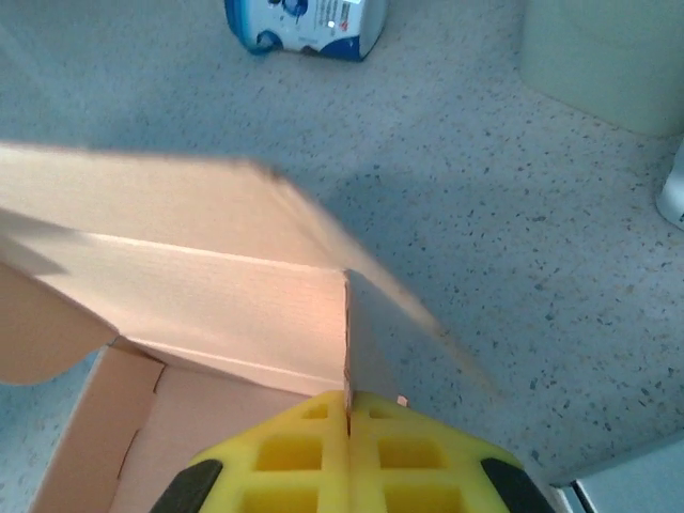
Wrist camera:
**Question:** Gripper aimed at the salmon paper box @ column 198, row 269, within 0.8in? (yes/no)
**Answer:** no

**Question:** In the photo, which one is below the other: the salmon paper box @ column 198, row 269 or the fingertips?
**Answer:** the fingertips

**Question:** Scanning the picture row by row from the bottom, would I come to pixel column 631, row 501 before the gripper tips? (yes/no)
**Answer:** yes

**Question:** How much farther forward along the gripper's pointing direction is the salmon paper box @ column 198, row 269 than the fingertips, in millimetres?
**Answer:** 28

